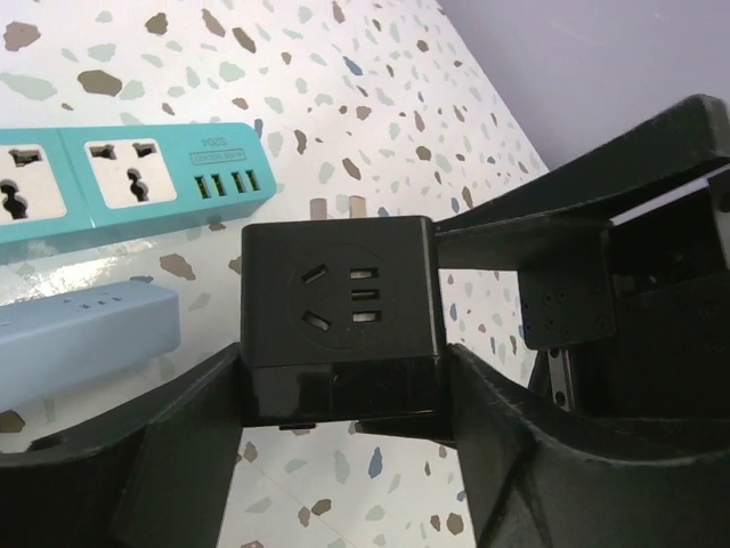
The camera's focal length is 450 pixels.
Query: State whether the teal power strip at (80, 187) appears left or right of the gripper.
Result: left
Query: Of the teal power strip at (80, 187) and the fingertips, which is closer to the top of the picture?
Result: the teal power strip at (80, 187)
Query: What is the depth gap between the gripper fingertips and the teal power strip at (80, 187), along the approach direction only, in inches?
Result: 3.2
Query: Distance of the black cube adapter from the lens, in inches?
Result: 4.9
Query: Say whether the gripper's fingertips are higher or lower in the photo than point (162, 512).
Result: higher
